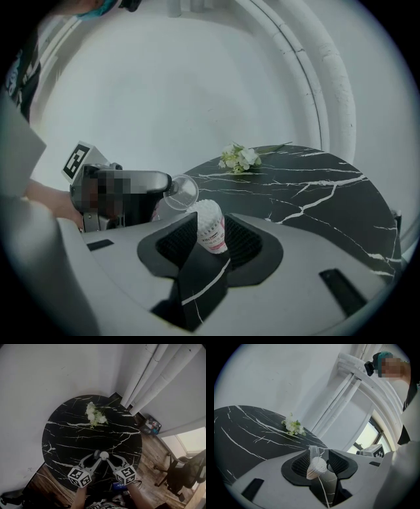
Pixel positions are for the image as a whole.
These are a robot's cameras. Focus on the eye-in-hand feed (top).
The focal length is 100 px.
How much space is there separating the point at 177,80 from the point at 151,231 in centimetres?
72.4

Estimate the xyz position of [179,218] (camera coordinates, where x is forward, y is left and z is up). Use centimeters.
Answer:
(9.3, 3.1, -5.3)

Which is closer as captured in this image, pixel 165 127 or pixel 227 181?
pixel 227 181

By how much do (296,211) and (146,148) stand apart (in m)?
0.732

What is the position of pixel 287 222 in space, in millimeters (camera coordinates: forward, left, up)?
(119, -119, -86)

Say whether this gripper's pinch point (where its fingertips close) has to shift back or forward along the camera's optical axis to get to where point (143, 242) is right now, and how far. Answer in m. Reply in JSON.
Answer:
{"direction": "back", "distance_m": 0.059}

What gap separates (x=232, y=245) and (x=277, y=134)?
0.761m

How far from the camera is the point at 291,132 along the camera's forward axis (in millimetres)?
613

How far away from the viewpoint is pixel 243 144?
616mm

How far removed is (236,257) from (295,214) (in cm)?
11.7

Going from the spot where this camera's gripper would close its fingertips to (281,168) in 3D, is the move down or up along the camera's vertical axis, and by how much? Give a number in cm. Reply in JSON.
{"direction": "up", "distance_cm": 4.7}

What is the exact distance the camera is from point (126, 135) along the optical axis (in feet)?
1.735

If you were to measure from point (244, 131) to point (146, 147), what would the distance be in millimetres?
638

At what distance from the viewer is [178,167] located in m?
0.625

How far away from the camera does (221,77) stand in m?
0.489

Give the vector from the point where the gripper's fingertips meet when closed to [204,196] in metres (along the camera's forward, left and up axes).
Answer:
(0.188, 0.010, -0.038)

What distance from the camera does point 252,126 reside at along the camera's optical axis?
588mm

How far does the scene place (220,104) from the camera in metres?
0.540

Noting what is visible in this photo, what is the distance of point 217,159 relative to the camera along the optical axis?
0.568m

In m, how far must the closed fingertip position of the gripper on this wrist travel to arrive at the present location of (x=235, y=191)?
0.162

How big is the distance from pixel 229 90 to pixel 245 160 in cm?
50.4

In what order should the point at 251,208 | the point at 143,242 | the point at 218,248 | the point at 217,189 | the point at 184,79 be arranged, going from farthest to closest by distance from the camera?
the point at 184,79 → the point at 217,189 → the point at 251,208 → the point at 218,248 → the point at 143,242

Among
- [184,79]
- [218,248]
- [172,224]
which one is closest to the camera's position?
[172,224]

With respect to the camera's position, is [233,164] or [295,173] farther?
[233,164]

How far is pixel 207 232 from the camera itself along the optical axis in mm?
104

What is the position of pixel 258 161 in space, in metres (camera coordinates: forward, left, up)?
(0.268, -0.139, 0.014)

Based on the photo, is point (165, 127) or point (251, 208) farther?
point (165, 127)
